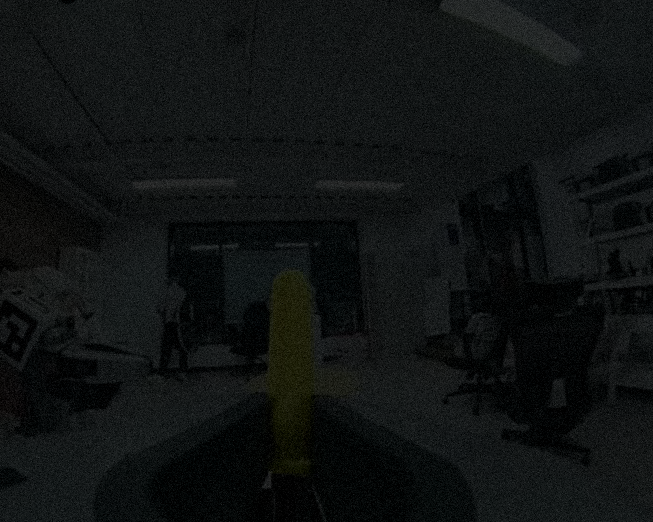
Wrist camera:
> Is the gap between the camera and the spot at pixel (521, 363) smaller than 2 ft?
no
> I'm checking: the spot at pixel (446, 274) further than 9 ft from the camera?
yes
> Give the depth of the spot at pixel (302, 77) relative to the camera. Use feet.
Close to 6.9 ft.
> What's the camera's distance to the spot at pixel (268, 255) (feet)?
Roughly 15.6 ft from the viewpoint.
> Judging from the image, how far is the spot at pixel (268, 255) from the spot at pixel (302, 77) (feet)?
Around 10.3 ft.
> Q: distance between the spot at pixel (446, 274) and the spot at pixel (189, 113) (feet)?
Roughly 16.5 ft in a straight line.
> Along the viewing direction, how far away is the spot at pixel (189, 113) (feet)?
Roughly 7.6 ft.
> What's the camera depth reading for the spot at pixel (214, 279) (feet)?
Approximately 14.6 ft.
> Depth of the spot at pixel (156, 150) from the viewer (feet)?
8.6 ft, roughly.
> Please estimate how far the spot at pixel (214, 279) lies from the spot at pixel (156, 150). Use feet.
Best guess: 7.8 ft.
